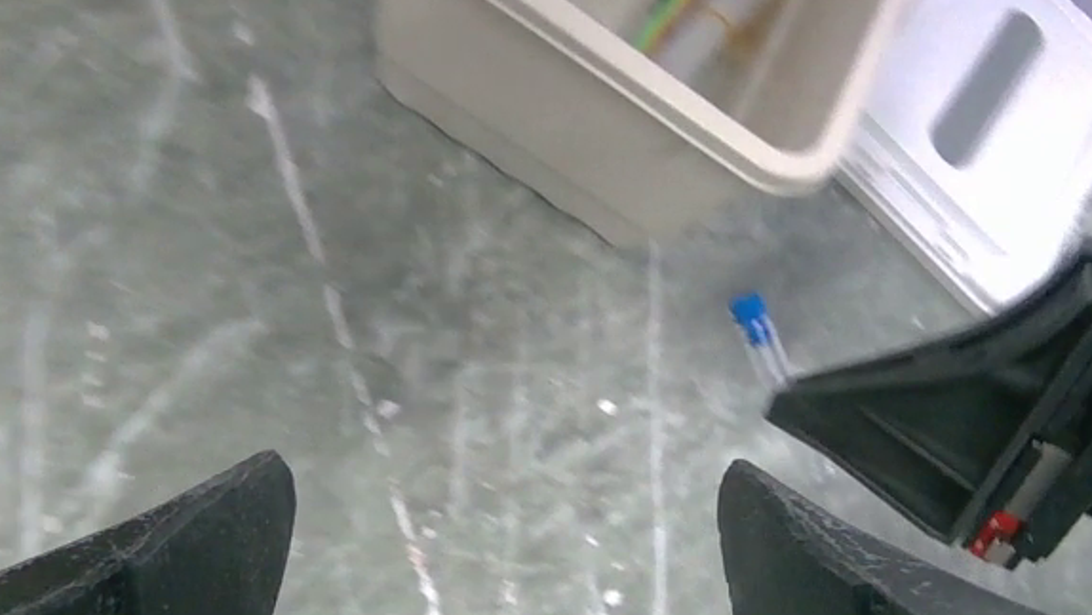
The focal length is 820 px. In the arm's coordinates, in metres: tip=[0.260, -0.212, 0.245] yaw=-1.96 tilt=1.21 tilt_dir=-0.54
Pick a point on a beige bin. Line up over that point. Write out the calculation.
Beige bin: pixel (507, 63)
Going straight down, the gripper lands at: (327, 557)
Gap right in the picture ≈ 0.042 m
Gap up in the picture ≈ 0.192 m
Picture right, in the arm's axes = (cos(yaw), sin(yaw)) = (cos(-1.96), sin(-1.96)) = (-0.379, -0.925)
Picture up, in the arm's axes = (-sin(yaw), cos(yaw)) = (0.925, -0.379)
Move = gap right × picture right + gap up × picture up = 0.042 × (-0.379, -0.925) + 0.192 × (0.925, -0.379) = (0.162, -0.112) m
Target = tip + move = (0.260, -0.212) + (0.162, -0.112) = (0.422, -0.324) m
Length of the move = √(0.162² + (-0.112)²) = 0.197 m
Lined up before moving (within 0.02 m)? 0.197 ≥ 0.02, so no
